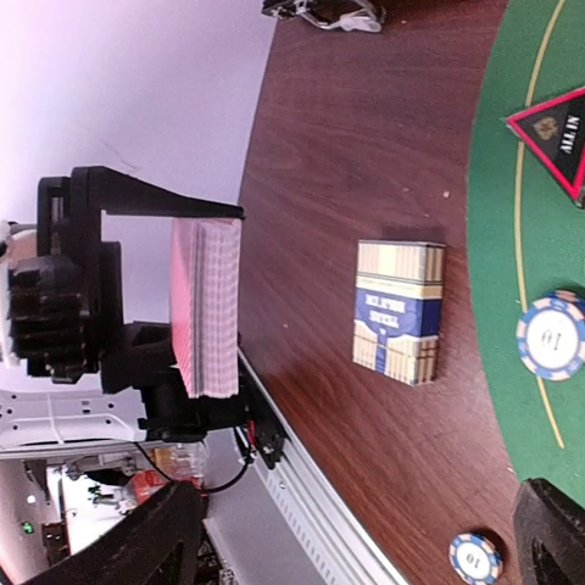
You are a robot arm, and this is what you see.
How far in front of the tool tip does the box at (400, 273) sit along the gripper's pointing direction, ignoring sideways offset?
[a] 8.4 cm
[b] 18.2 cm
[b]
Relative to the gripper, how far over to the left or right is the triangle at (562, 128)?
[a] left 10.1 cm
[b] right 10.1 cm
[b]
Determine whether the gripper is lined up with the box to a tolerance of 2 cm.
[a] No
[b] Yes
[a]
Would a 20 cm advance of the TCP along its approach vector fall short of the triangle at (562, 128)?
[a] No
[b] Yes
[a]
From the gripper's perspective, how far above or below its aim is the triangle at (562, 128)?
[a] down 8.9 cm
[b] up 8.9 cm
[b]
